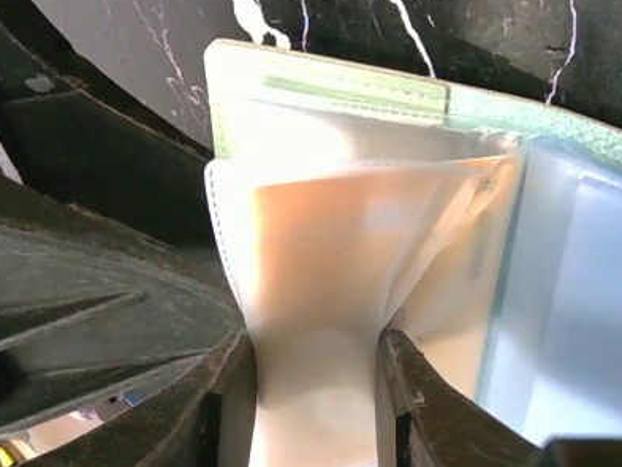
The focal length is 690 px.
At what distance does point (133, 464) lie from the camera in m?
0.07

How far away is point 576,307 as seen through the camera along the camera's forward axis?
5.36 inches

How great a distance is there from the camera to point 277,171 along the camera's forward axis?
0.12 metres

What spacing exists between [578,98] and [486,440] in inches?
2.89

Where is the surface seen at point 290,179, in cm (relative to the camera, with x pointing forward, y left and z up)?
(12.2, 0.3, 0.9)

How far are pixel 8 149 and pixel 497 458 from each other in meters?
0.15

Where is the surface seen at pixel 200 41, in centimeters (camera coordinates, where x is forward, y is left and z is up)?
(20.5, 3.2, 5.6)

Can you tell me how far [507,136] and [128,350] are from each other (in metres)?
0.10

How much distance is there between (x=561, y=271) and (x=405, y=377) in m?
0.05

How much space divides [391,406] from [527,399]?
65 millimetres

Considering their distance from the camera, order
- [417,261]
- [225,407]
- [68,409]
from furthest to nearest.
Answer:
[68,409] > [417,261] > [225,407]

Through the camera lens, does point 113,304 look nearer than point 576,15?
No

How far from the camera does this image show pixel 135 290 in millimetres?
155

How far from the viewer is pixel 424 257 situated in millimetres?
136

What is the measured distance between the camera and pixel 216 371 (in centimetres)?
11.5

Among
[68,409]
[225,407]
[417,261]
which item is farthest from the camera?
[68,409]

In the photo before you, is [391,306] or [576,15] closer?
[576,15]

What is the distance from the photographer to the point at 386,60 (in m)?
0.16

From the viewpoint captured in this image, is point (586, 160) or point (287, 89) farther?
point (287, 89)

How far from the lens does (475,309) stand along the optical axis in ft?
0.48

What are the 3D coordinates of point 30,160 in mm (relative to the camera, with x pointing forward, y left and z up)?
(179, 71, 18)

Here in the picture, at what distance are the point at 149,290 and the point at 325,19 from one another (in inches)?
2.96

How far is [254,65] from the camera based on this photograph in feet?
0.51
